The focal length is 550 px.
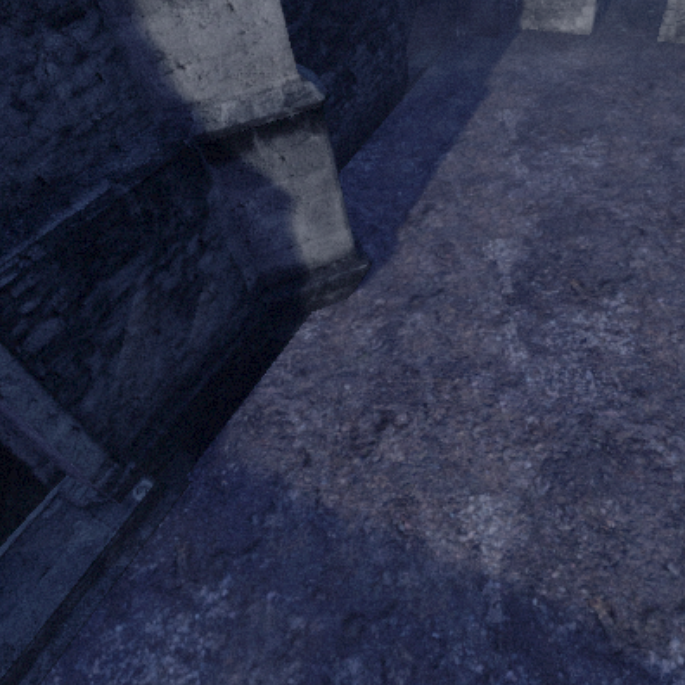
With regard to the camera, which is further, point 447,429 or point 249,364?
point 249,364

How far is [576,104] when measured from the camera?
8365 millimetres

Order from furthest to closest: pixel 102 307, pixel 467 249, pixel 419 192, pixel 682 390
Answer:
pixel 419 192 → pixel 467 249 → pixel 682 390 → pixel 102 307

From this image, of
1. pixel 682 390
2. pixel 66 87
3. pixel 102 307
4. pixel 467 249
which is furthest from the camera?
pixel 467 249

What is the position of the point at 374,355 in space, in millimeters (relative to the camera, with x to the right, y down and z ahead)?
(367, 115, 5907)

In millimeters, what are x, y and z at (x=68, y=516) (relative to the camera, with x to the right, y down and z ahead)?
(-2320, 1461, 5212)

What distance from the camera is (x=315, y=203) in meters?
5.66

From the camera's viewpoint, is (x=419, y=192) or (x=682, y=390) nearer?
(x=682, y=390)

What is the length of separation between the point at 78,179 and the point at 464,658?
447cm

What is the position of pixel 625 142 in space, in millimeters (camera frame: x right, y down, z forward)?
(4144, -2926, 7468)

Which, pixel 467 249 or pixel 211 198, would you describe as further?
pixel 467 249

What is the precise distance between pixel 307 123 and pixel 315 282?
1849mm

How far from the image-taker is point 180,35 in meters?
4.32

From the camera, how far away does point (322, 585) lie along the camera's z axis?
4.56 metres

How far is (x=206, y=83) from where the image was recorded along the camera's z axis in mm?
4634

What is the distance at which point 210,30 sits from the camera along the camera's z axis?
435 cm

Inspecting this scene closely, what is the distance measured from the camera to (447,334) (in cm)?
588

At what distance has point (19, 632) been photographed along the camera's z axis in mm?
4658

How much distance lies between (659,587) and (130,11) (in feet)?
18.9

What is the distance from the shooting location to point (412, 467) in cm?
501

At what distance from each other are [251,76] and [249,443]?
336 centimetres

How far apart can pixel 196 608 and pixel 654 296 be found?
17.2 ft

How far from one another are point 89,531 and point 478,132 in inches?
287
